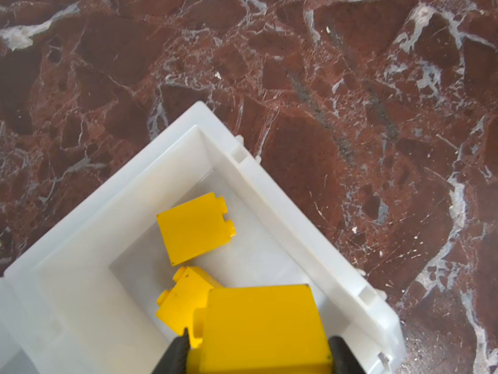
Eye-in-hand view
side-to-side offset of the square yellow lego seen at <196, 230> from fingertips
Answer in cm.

left 3.9 cm

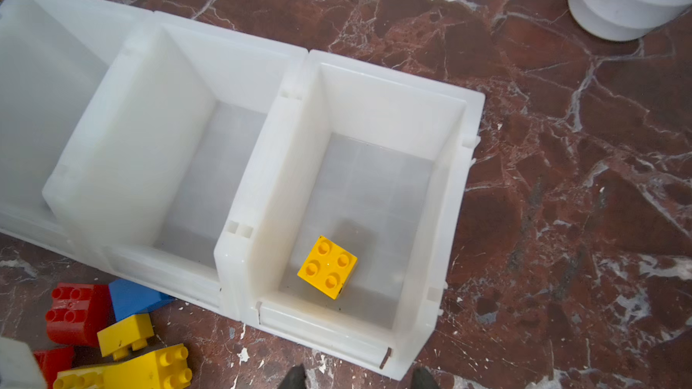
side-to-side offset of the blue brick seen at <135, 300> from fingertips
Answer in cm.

left 17.7 cm

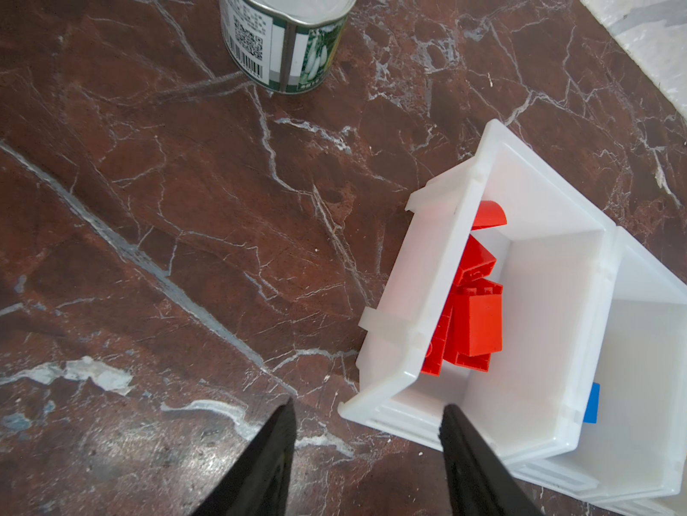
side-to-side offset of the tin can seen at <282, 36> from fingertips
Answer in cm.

left 4.3 cm

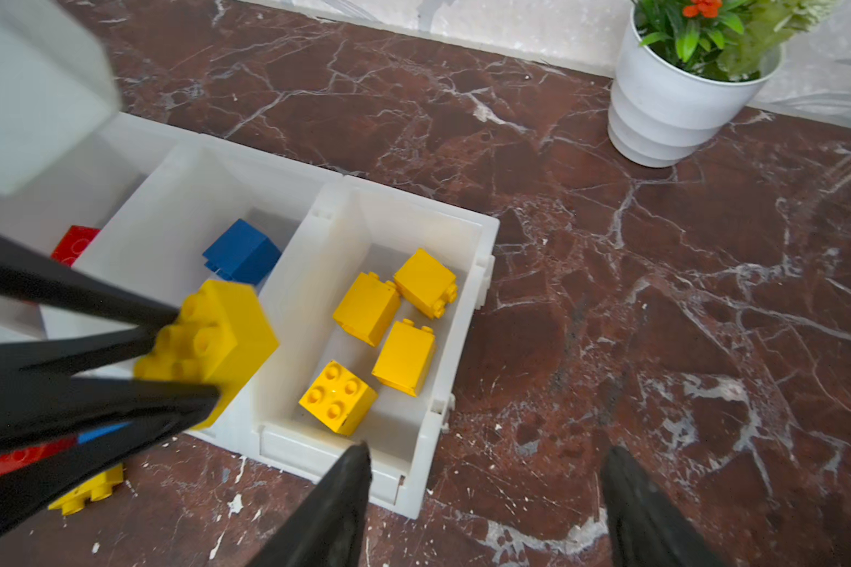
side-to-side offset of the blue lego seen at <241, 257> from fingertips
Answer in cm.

left 18.5 cm

